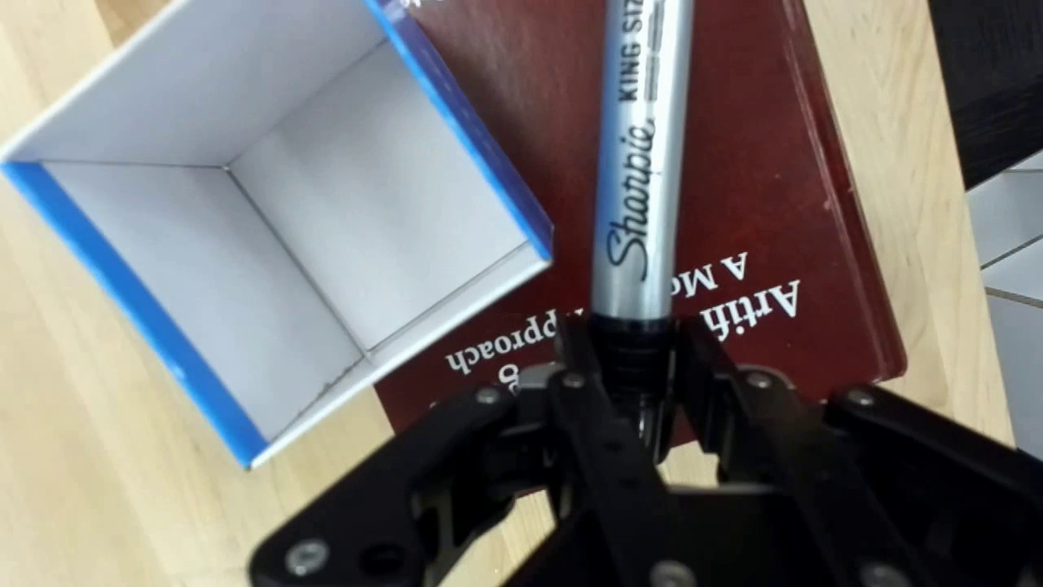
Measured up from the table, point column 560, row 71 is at 1.4 inches.
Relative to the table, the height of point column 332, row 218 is 1.3 inches.
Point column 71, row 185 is 4.6 inches above the table.
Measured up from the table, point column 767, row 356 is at 1.5 inches.
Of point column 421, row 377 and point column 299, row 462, point column 299, row 462 is lower.
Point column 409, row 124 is 1.2 inches above the table.
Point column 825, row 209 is 1.6 inches above the table.
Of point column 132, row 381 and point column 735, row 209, point column 132, row 381 is lower.
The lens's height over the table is 10.2 inches.
